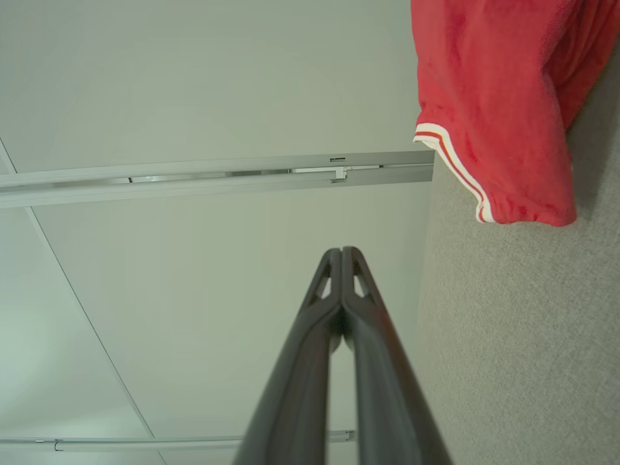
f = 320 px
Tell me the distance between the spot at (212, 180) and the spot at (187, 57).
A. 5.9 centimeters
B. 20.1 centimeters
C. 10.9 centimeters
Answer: B.
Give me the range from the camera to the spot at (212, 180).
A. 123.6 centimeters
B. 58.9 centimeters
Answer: B.
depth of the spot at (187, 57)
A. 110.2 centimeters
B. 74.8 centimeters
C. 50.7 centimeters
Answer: C.
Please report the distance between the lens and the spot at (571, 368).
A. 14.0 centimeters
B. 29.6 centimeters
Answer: A.
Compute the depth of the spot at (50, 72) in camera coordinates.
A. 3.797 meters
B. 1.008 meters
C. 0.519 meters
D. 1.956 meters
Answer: C.
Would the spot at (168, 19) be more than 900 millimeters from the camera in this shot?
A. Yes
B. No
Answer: B.
